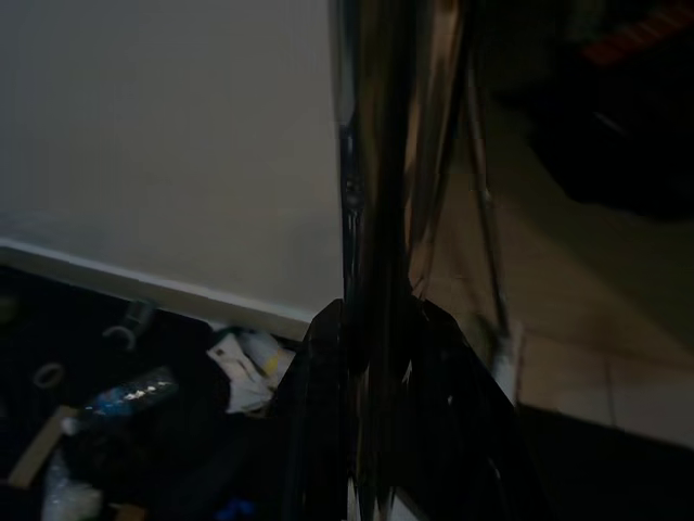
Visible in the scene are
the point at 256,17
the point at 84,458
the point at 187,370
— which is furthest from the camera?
the point at 187,370

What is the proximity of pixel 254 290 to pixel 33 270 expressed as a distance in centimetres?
53.9

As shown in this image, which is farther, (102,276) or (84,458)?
(102,276)

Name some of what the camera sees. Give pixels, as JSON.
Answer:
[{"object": "shiny metal pole", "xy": [378, 164]}]

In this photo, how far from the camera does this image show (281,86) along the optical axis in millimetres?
495

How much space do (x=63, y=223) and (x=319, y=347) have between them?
91.2cm

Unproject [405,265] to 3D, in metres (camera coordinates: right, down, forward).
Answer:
(0.010, 0.000, 0.079)

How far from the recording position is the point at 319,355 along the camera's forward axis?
7.7cm

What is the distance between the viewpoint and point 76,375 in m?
0.797

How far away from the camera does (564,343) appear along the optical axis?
864 millimetres

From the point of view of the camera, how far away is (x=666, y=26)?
1.064 m

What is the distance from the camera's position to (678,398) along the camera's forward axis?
0.799m

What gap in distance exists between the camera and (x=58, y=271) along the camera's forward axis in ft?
3.019

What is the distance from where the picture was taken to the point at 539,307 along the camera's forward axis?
3.000ft

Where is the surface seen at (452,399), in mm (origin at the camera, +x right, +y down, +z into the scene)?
(17, 21, 70)

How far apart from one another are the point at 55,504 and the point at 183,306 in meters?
0.375

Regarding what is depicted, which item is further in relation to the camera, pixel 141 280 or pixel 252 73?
pixel 141 280

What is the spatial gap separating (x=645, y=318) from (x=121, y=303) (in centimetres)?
108.2
